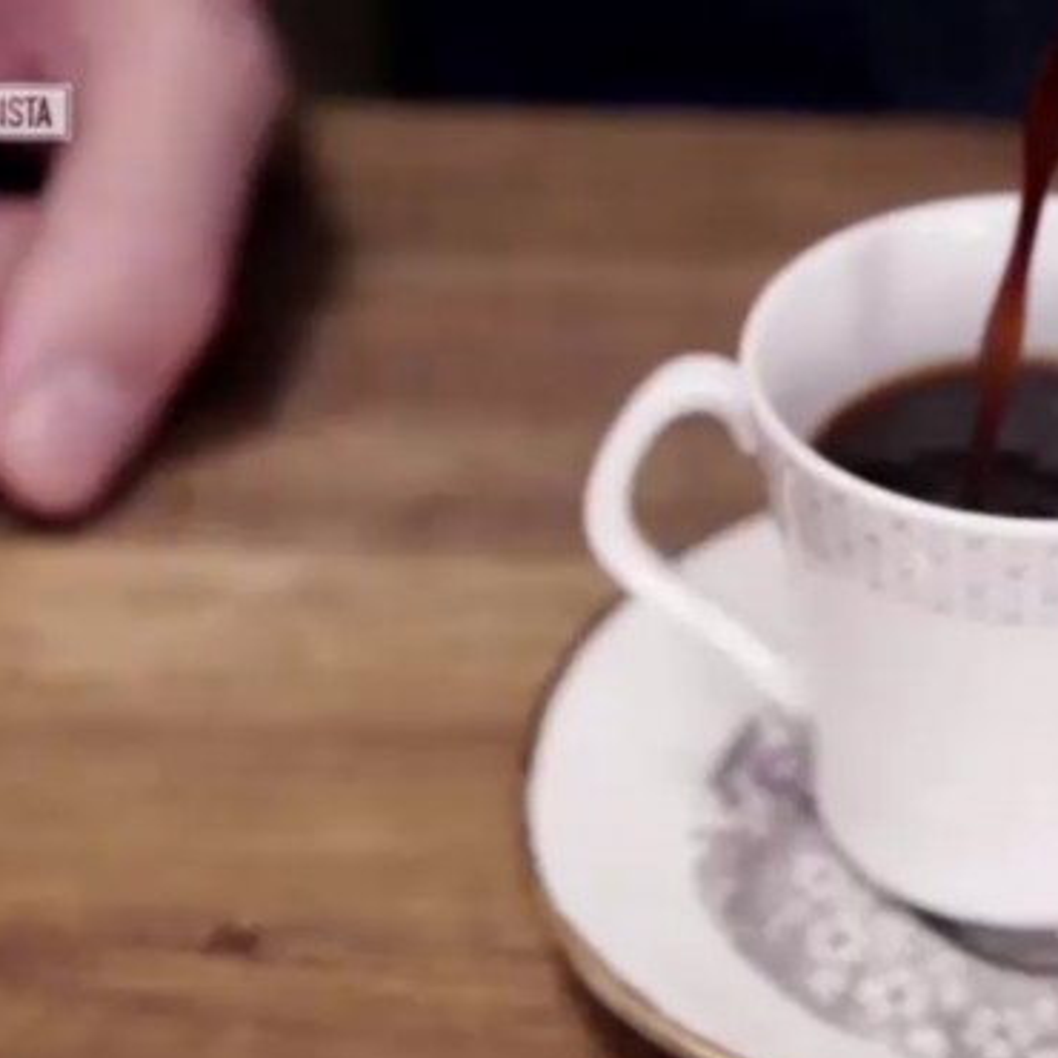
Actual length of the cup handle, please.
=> It's 0.047 m long.
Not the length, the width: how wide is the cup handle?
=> Looks like 0.024 m.
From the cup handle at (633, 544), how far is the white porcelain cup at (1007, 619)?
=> Close to 0.064 m.
